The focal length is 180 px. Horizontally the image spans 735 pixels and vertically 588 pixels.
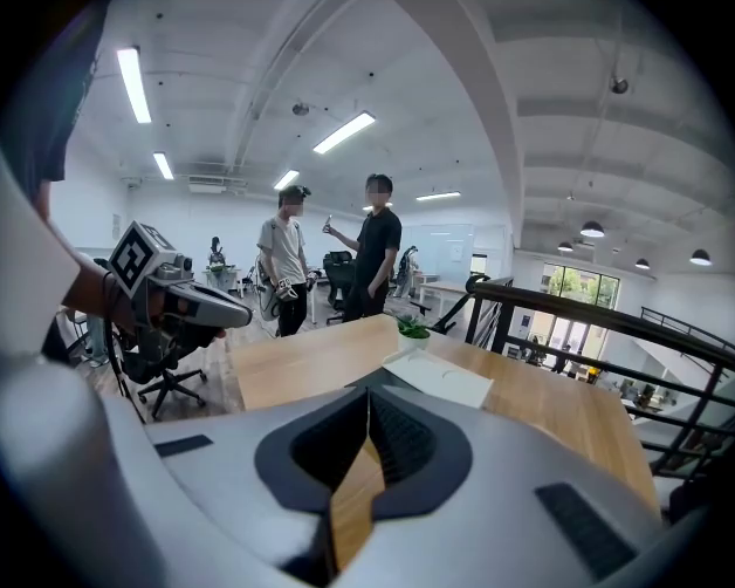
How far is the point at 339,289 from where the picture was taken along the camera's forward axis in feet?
8.702

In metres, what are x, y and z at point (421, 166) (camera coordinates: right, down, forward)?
(1.446, -3.387, 4.028)

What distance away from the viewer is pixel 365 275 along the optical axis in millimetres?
1590

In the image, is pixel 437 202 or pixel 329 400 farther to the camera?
pixel 437 202

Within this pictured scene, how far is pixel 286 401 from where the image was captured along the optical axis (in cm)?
36.4

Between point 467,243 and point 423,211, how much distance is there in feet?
5.855

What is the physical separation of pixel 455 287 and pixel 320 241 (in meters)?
4.559

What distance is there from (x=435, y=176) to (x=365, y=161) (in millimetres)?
2020

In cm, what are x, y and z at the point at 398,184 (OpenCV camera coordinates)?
(98.8, -349.6, 509.5)

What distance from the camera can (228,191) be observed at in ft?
12.159

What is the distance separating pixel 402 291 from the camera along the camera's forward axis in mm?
4745

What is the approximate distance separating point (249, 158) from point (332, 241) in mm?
3514

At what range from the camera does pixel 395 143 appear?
321.4 centimetres

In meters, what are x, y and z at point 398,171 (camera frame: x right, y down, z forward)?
(0.872, -3.450, 4.385)

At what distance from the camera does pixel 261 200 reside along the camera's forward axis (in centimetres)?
437.1

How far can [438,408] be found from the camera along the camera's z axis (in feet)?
0.225

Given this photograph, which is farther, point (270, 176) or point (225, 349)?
point (270, 176)

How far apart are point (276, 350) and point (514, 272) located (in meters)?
7.177

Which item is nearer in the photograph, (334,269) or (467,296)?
(467,296)

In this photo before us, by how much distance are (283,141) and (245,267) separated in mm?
3349

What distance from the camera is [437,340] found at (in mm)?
752

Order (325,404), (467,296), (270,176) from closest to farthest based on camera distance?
(325,404), (467,296), (270,176)

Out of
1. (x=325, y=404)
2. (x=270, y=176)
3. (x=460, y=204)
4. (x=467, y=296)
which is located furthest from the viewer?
(x=460, y=204)
